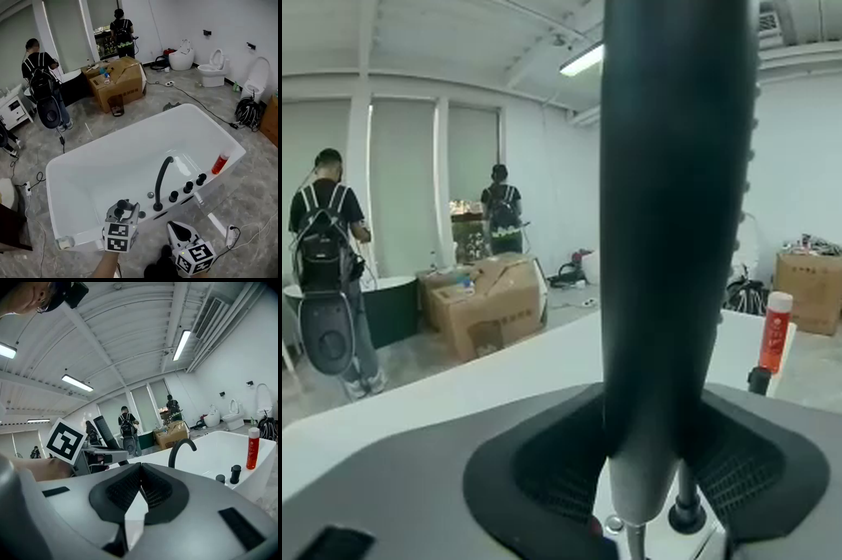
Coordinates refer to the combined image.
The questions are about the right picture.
Hey, which is nearer the camera, point <778, 70> or point <485, 239>?
point <778, 70>
Determine the additional camera distance of point <442, 73> over point <805, 76>. Use m. Number only.
1.09
Say how far point <776, 86> is from point <582, 119>. Use m. Number only.
2.71
